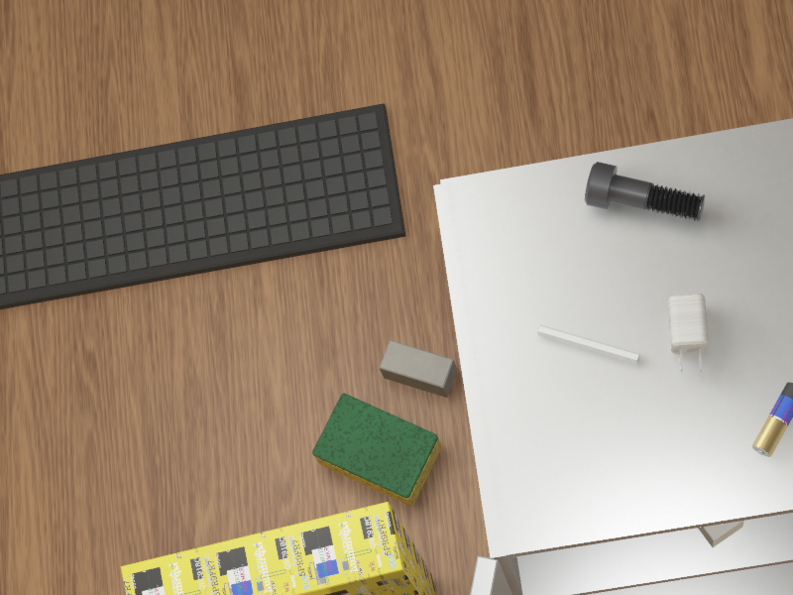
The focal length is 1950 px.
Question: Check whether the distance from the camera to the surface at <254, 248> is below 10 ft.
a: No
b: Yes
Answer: b

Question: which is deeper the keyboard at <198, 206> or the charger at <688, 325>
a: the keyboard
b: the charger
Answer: a

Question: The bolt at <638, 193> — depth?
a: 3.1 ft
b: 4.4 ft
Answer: b

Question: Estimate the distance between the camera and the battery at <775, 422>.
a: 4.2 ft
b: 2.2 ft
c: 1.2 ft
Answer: a

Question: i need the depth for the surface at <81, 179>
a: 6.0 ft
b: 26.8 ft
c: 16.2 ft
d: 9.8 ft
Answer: a

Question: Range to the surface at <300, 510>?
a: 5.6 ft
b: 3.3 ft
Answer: a

